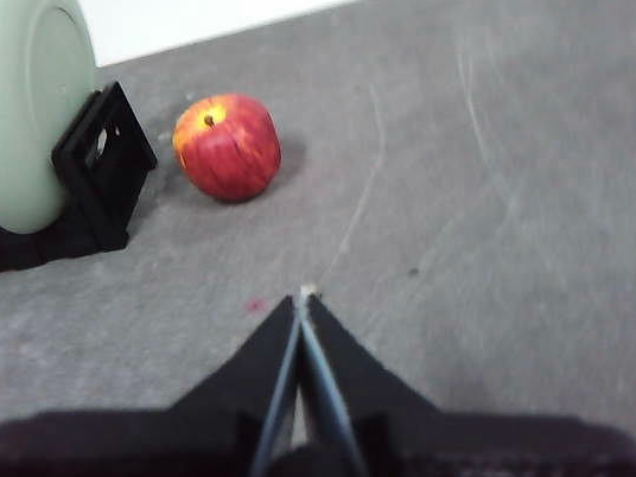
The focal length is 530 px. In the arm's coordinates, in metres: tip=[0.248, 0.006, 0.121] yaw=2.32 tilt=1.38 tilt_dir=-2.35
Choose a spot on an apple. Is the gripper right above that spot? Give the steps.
Apple: pixel (228, 146)
Spot straight below the gripper: below the image
Error right in the image ≈ -0.059 m
Error up in the image ≈ 0.213 m
Image right, in the arm's axes = (cos(yaw), sin(yaw)) = (cos(2.32), sin(2.32)) = (-0.681, 0.732)
Image up, in the arm's axes = (-sin(yaw), cos(yaw)) = (-0.732, -0.681)
Move = error right * image right + error up * image up = -0.059 * (-0.681, 0.732) + 0.213 * (-0.732, -0.681) = (-0.116, -0.188) m
New position = tip + move = (0.248, 0.006) + (-0.116, -0.188) = (0.132, -0.182) m
Length of the move = sqrt((-0.116)^2 + (-0.188)^2) = 0.221 m
Lined up (within 0.02 m)? 0.221 >= 0.02, so no
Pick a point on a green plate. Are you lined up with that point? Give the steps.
Green plate: pixel (14, 76)
Spot straight below the gripper: below the image
Error right in the image ≈ -0.158 m
Error up in the image ≈ 0.195 m
Image right, in the arm's axes = (cos(yaw), sin(yaw)) = (cos(2.32), sin(2.32)) = (-0.681, 0.732)
Image up, in the arm's axes = (-sin(yaw), cos(yaw)) = (-0.732, -0.681)
Move = error right * image right + error up * image up = -0.158 * (-0.681, 0.732) + 0.195 * (-0.732, -0.681) = (-0.035, -0.248) m
New position = tip + move = (0.248, 0.006) + (-0.035, -0.248) = (0.213, -0.242) m
Length of the move = sqrt((-0.035)^2 + (-0.248)^2) = 0.250 m
Lined up (within 0.02 m)? 0.250 >= 0.02, so no
